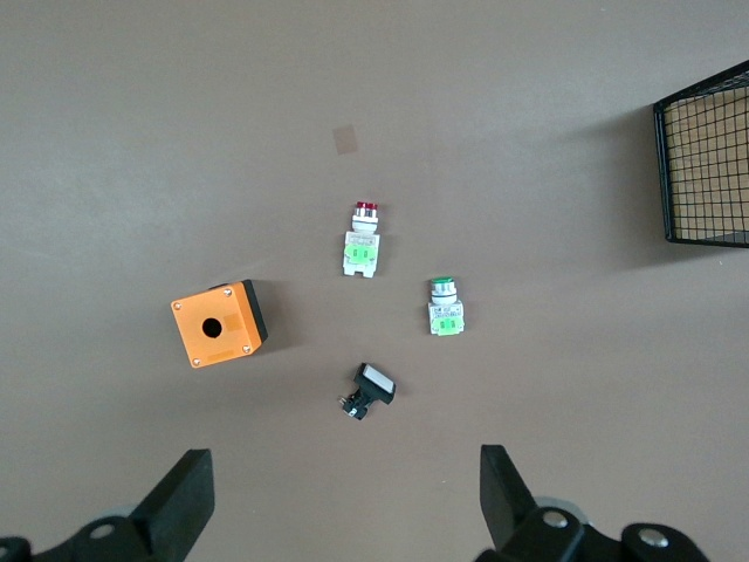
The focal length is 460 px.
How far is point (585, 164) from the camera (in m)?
0.509
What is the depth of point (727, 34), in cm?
48.5
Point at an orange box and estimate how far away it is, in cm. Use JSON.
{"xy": [219, 321], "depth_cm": 48.3}
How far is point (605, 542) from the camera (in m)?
0.104
